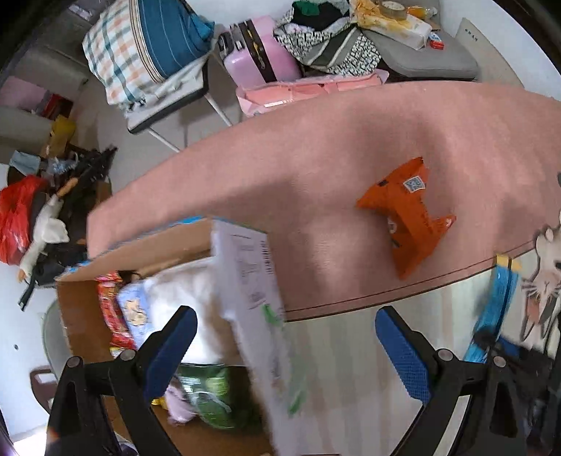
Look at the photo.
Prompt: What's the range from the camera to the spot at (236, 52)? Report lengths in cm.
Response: About 55.0 cm.

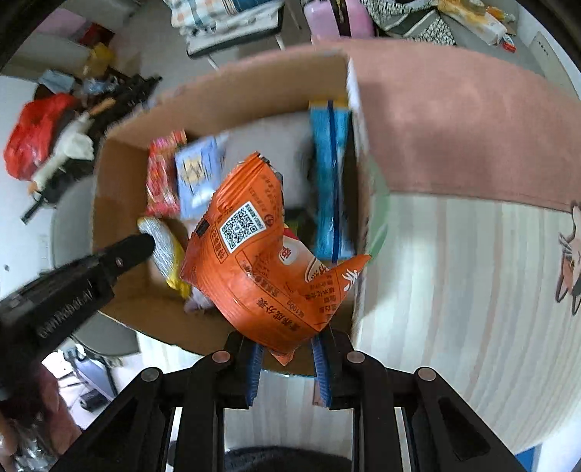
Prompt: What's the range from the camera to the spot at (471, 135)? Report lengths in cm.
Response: About 20.2 cm.

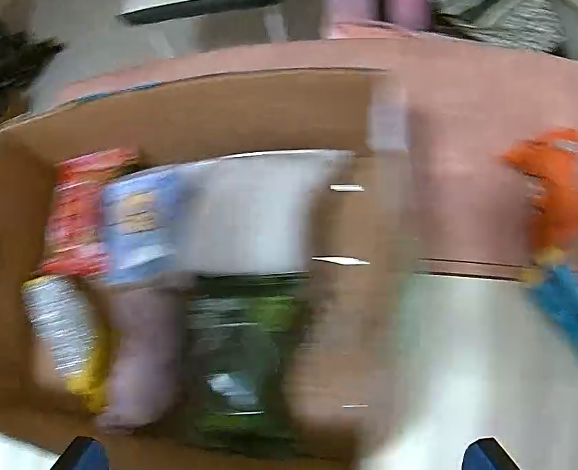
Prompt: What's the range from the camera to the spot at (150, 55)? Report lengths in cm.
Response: About 139.1 cm.

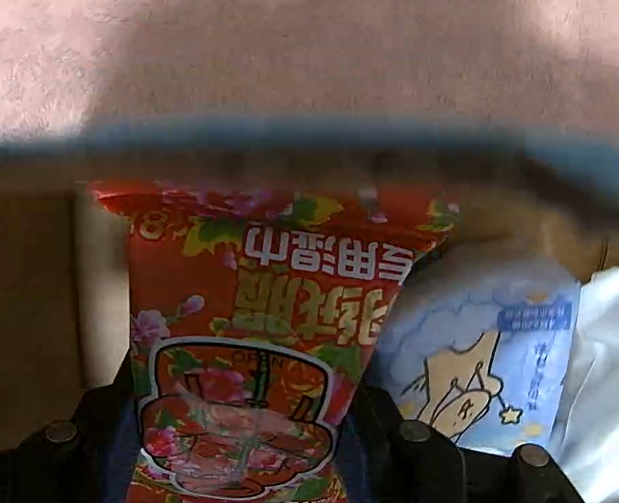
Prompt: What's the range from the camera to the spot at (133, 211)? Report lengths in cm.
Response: About 8.5 cm.

